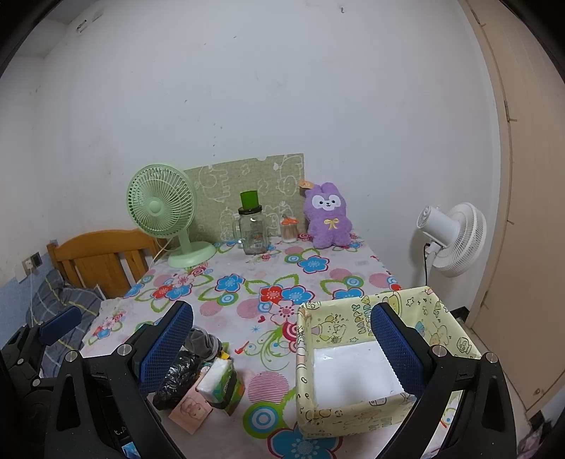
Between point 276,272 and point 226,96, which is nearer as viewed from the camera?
point 276,272

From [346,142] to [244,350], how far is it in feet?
2.28

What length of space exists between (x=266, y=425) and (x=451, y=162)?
3.506ft

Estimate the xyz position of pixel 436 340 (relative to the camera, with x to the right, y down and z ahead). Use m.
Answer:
(0.205, 0.129, 0.210)

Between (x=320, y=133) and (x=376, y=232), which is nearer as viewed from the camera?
(x=320, y=133)

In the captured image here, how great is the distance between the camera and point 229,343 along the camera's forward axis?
1.123 feet

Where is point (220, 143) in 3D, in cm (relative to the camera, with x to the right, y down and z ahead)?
(-20.5, -33.8, 67.5)

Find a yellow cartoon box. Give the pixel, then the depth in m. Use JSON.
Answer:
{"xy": [357, 357], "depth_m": 0.272}

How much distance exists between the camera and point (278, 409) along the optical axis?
0.727ft

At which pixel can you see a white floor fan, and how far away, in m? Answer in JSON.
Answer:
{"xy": [452, 237], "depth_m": 0.595}

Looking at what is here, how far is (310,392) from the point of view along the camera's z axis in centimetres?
16.3

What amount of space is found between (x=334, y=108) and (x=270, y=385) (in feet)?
2.58

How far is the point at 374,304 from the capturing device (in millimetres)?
268

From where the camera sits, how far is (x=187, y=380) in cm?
23.1

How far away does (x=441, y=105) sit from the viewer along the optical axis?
0.59 meters

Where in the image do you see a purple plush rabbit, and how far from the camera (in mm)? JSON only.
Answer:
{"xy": [327, 221], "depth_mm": 642}

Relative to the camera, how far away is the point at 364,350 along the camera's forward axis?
0.28 metres

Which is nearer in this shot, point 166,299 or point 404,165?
point 166,299

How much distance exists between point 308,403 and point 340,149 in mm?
731

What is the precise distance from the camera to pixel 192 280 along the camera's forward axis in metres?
0.56
